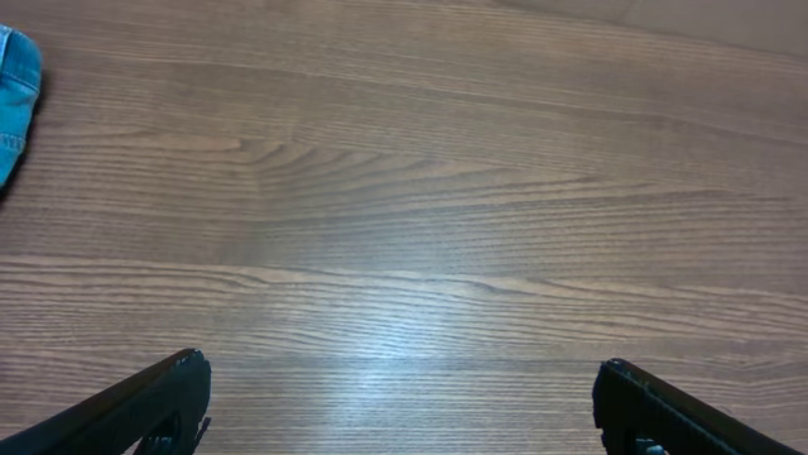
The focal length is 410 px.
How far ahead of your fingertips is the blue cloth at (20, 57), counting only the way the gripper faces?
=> around 27.7 centimetres
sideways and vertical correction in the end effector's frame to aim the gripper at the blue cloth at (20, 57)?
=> 30.4 centimetres left, 5.2 centimetres up
